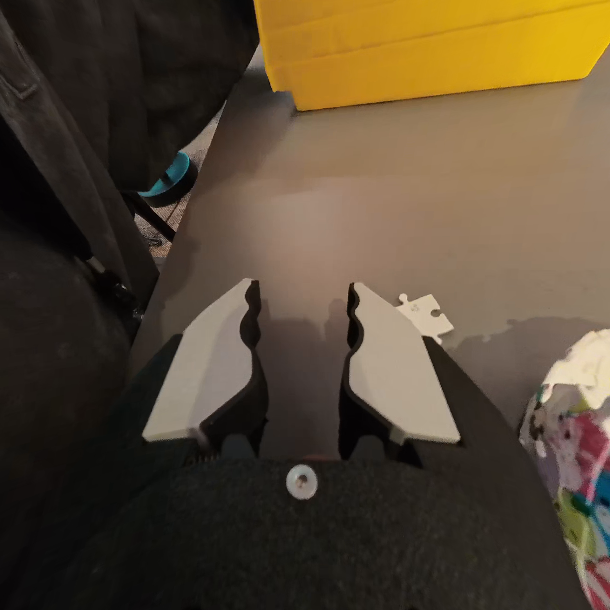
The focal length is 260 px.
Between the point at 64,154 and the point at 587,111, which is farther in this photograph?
the point at 587,111

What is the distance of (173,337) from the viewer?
0.291 ft

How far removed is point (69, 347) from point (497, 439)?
0.777 feet

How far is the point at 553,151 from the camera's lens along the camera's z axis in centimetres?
19.4

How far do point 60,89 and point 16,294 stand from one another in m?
0.140

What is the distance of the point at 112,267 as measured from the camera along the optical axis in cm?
20.7

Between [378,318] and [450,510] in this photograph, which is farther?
[378,318]

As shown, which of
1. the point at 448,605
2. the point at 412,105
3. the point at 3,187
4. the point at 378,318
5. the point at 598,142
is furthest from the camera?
the point at 412,105

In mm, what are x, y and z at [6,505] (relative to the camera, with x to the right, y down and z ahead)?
(-169, 114, 145)

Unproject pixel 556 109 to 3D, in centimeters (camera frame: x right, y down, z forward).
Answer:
(20.6, -16.0, 20.9)

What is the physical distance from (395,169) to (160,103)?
0.799 feet

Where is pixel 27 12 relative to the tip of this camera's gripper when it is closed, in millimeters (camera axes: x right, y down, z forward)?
(-158, -156, 3)

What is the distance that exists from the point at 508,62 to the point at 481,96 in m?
0.026

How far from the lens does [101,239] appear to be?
185 mm

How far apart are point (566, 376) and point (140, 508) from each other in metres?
0.125

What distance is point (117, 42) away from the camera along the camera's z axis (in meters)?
0.201

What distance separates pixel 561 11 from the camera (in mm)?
181

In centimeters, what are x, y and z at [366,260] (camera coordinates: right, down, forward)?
(4.7, -3.4, 19.9)

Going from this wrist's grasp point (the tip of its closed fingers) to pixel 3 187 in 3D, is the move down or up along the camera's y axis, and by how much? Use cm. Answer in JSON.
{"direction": "up", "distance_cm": 5.6}

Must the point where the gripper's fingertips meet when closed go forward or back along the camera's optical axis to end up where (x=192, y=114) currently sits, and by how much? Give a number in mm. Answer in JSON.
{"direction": "forward", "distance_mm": 152}

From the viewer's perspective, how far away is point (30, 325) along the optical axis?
15.4cm

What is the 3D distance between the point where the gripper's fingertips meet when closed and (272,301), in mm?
68

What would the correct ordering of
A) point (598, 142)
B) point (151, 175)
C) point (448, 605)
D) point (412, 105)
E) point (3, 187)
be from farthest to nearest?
point (151, 175) > point (412, 105) > point (598, 142) > point (3, 187) > point (448, 605)

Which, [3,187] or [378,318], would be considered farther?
[3,187]

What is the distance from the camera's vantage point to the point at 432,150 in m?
0.227

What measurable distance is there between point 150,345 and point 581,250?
0.319 metres

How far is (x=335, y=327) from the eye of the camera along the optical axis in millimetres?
183
